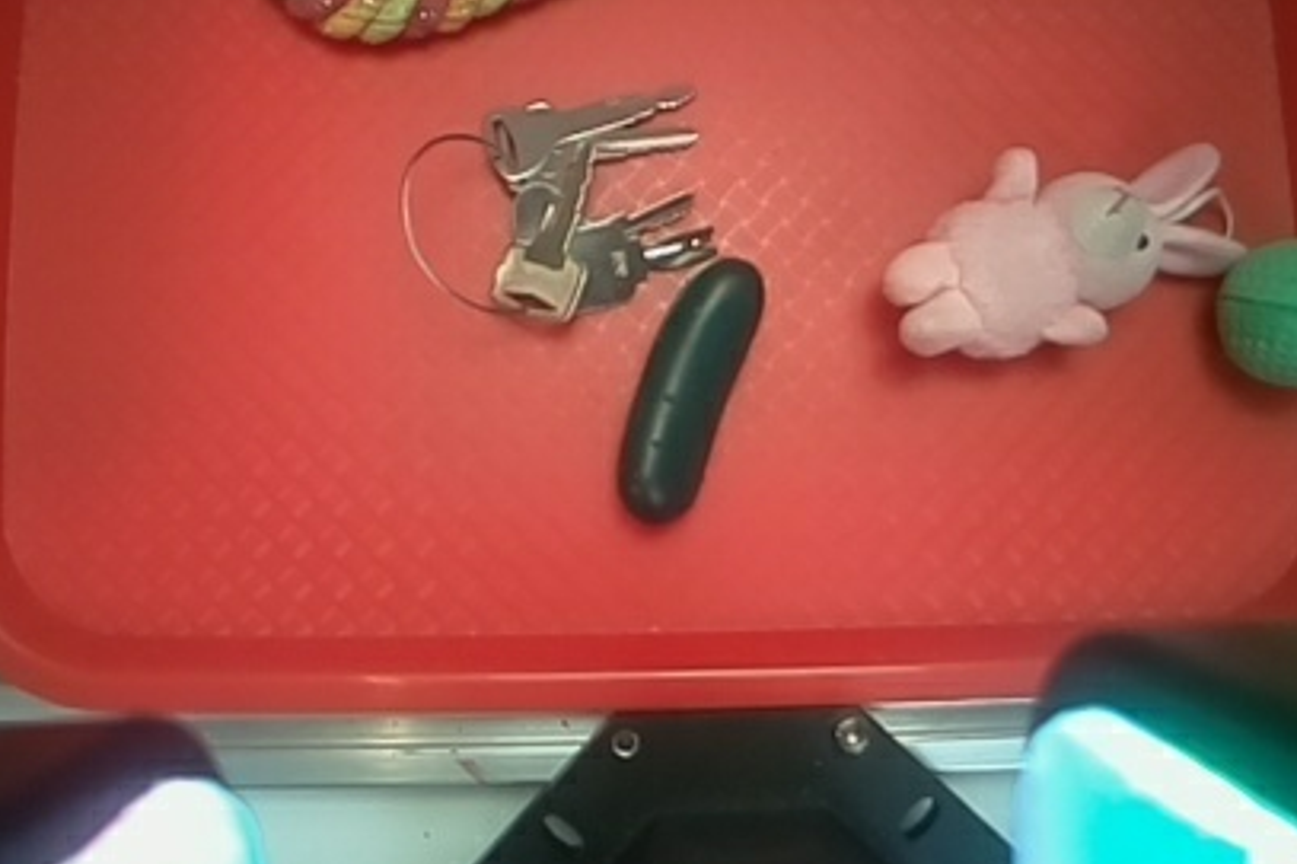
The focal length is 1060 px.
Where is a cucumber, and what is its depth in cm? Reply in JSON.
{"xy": [686, 387], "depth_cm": 27.3}
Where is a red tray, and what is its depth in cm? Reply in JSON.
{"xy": [642, 594], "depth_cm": 28.8}
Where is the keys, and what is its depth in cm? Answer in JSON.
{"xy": [575, 215], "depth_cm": 28.5}
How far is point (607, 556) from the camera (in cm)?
28.9
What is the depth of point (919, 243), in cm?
27.5
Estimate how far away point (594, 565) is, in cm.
28.9
